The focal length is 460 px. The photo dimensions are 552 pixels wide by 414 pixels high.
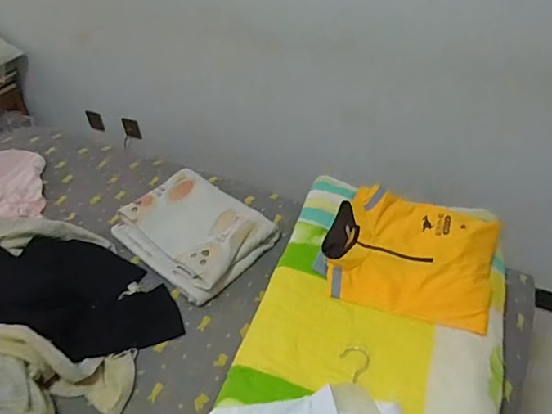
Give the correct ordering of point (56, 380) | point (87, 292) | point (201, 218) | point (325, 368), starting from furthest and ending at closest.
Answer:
point (201, 218) > point (87, 292) > point (56, 380) > point (325, 368)

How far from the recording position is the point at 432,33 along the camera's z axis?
1.780m

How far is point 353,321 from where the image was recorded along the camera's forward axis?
0.982 metres

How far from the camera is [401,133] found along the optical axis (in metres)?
2.056

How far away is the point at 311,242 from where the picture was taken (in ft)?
3.854

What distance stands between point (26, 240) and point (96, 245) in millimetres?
180

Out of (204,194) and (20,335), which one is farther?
(204,194)

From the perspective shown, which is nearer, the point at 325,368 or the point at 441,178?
the point at 325,368

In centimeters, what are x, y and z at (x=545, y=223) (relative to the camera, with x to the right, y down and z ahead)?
(104.3, 6.5, 182.0)

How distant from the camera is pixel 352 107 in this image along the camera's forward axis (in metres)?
2.158

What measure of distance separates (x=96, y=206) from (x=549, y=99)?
61.51 inches

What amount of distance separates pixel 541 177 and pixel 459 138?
333 mm

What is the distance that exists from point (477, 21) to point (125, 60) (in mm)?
1766

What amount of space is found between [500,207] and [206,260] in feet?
4.414

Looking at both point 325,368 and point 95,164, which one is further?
point 95,164

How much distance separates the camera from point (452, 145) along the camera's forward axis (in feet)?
6.335

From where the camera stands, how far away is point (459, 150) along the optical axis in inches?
75.81

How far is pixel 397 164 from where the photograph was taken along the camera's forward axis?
7.004 ft

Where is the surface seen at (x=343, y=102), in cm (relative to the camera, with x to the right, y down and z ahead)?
(31.2, -48.6, 216.8)

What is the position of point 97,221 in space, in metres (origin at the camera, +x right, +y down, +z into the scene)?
(-0.537, 0.043, 1.383)

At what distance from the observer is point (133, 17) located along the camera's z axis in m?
2.382

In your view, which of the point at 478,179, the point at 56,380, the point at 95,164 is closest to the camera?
the point at 56,380

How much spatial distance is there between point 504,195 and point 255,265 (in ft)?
3.911
